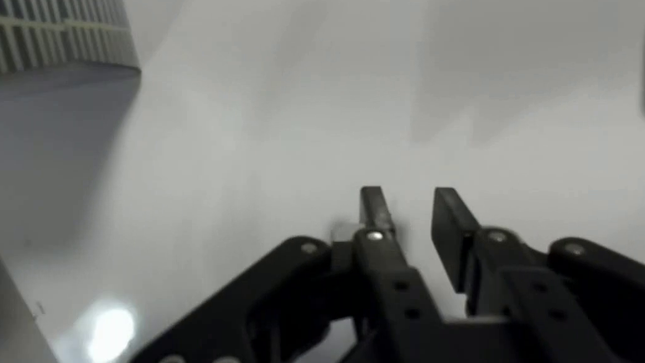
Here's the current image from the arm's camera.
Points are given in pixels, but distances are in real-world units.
Work out how far the point at (510, 222) is from the point at (484, 81). Round it.

7 centimeters

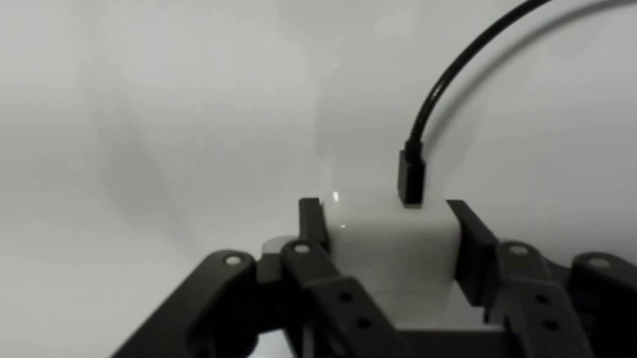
Work out how far the point at (457, 185) is from the point at (218, 149). Round it.

10 centimeters

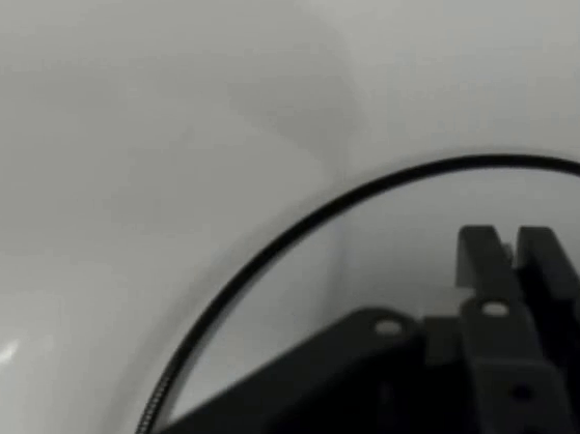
Work out how far the point at (560, 120) is from the point at (194, 378). Round it.

13 centimeters

